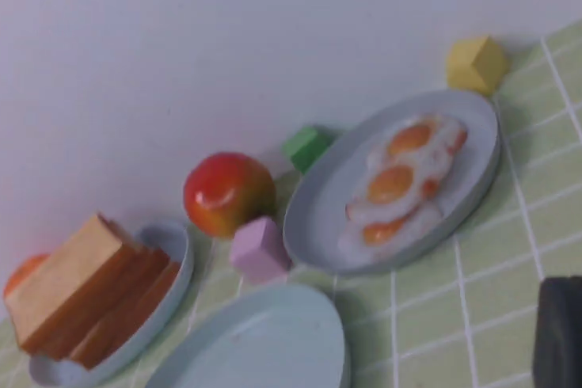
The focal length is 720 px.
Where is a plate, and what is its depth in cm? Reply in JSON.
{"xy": [315, 212], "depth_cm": 58.3}
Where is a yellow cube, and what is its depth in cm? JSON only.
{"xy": [477, 59], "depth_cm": 55.6}
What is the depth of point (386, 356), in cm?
42.4
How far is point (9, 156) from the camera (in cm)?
69.5
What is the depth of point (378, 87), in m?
0.623
